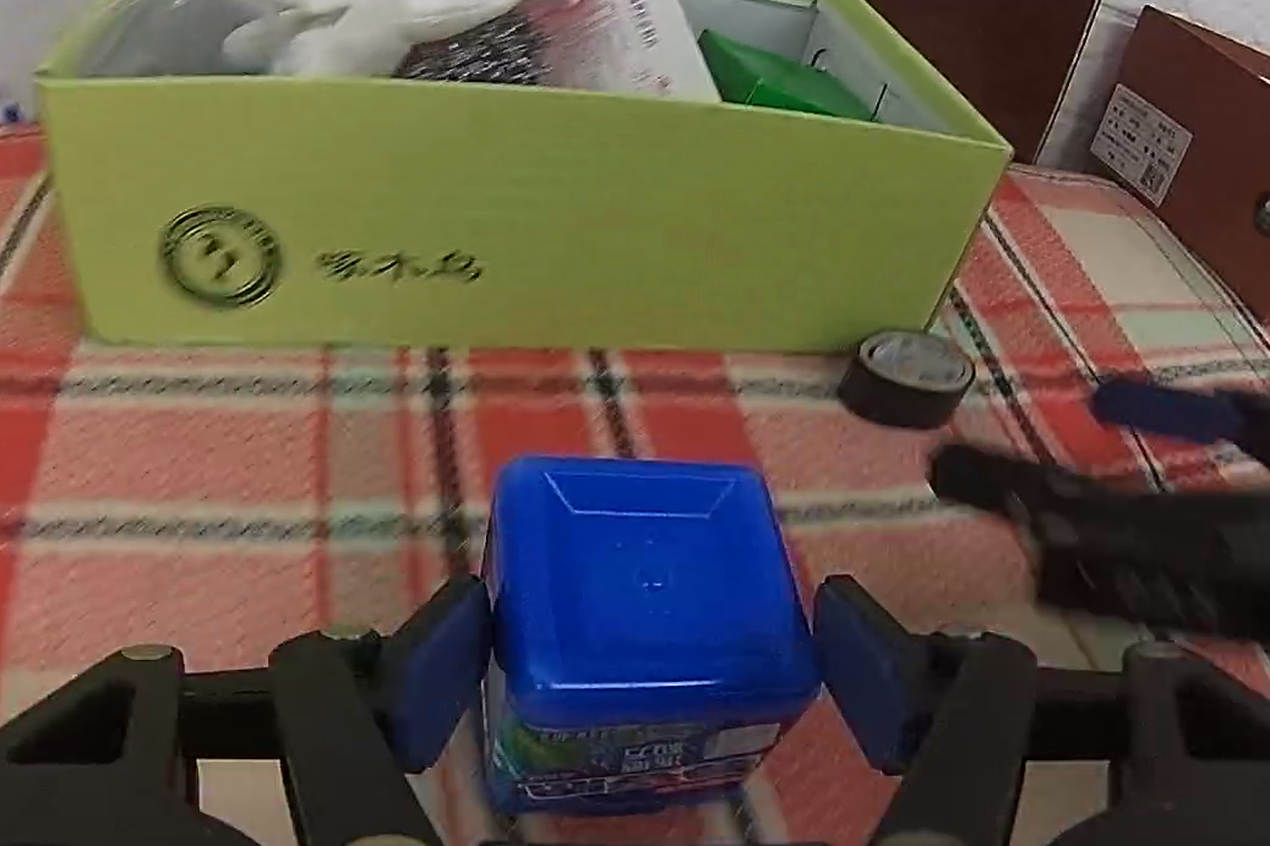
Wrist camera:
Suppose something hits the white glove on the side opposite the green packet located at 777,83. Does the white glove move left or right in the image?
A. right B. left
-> A
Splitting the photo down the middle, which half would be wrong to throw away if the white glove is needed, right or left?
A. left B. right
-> A
